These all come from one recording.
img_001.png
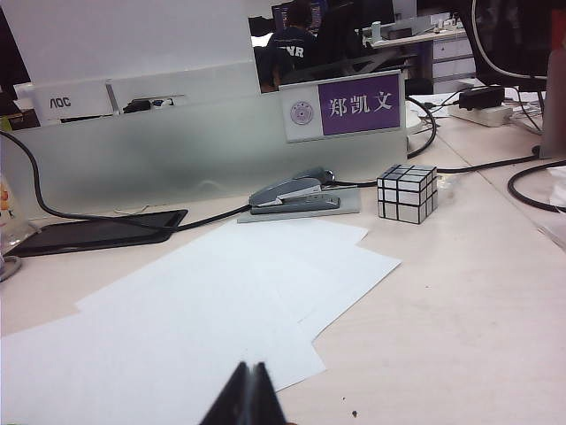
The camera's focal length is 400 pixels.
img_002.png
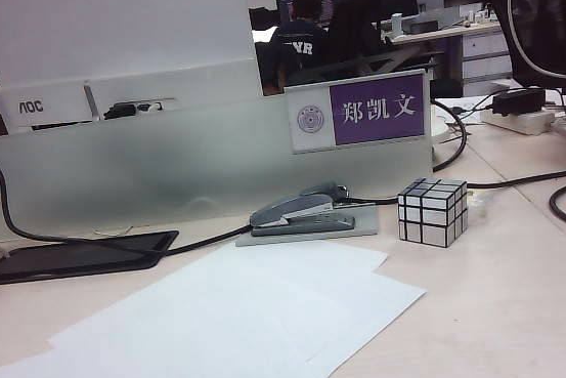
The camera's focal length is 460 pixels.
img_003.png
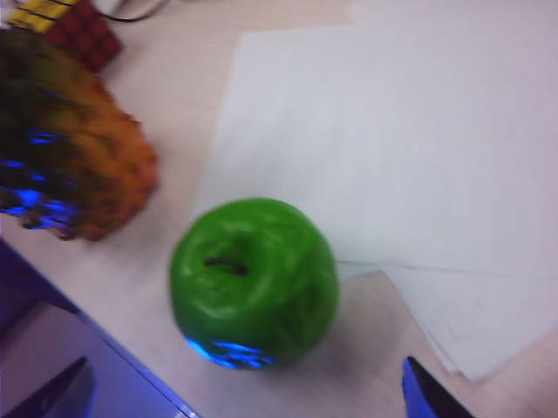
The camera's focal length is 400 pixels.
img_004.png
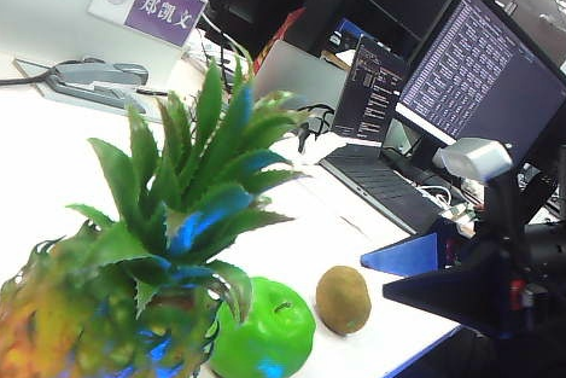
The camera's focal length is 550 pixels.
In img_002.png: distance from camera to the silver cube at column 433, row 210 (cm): 50
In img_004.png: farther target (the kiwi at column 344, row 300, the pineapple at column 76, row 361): kiwi
